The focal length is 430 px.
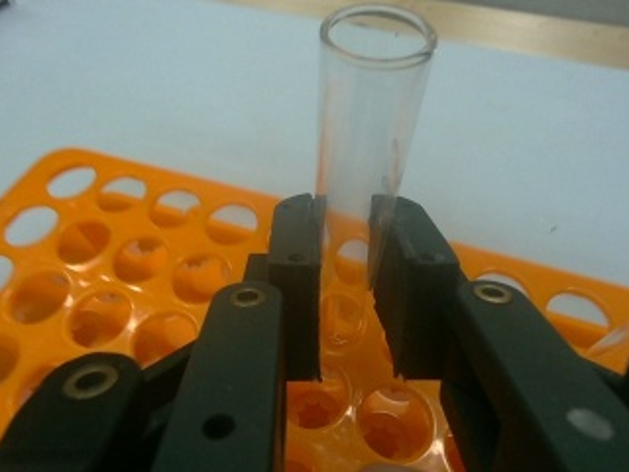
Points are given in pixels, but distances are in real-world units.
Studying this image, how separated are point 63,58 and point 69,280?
23.2 centimetres

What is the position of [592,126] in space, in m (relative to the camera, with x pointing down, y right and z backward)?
(-0.063, 0.160, -0.244)

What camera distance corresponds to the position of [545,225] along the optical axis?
0.667ft

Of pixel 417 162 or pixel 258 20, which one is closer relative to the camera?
pixel 417 162

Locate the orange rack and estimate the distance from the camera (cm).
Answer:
(46, 286), 13.4 cm

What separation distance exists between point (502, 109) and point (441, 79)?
0.044 metres

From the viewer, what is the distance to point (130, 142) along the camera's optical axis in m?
0.243

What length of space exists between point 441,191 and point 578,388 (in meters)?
0.171

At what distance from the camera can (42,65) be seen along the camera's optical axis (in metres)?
0.289

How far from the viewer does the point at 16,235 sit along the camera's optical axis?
152 mm

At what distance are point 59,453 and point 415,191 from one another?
0.194 meters

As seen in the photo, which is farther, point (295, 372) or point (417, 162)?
point (417, 162)

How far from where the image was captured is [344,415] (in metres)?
0.109

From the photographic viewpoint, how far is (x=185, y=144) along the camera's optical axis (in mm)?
242

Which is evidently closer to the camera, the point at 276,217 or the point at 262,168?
the point at 276,217

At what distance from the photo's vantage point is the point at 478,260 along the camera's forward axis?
13.6 cm

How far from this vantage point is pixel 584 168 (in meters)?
0.225

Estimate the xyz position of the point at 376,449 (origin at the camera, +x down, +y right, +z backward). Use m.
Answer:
(0.054, 0.016, -0.107)
